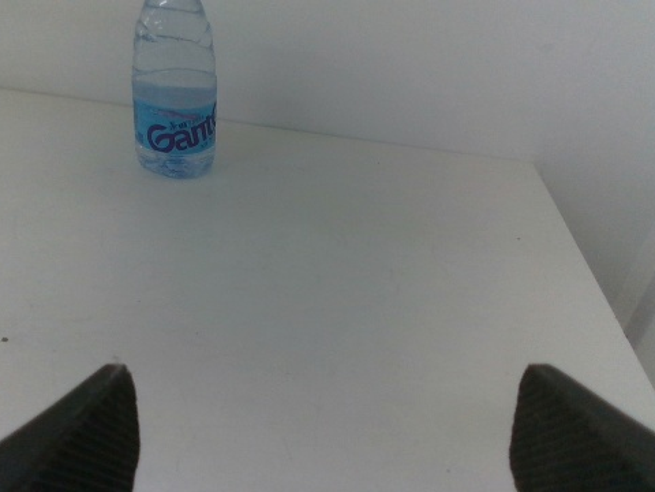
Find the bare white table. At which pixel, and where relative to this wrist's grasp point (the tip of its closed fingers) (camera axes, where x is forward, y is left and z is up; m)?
(307,260), offset (0.324, 0.014, 0.021)

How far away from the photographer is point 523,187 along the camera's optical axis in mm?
604

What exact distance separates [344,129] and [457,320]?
30.0 centimetres

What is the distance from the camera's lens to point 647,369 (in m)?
0.672

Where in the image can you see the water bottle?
(178, 89)

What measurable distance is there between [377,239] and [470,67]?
0.230m

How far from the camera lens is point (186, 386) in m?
0.324

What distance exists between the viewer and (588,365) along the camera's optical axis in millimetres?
385

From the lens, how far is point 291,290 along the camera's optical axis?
1.339ft

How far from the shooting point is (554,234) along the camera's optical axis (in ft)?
1.741

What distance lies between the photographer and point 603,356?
0.396m

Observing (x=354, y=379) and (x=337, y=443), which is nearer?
(x=337, y=443)

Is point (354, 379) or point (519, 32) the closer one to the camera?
point (354, 379)

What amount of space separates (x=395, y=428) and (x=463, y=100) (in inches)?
15.69

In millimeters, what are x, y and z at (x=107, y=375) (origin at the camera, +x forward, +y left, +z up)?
(106, 38, -22)

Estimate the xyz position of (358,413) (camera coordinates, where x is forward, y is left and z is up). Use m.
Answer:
(0.325, -0.016, -0.087)

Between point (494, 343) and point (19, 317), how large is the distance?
28.5 cm

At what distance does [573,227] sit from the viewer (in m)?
0.703

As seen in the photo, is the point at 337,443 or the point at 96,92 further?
the point at 96,92
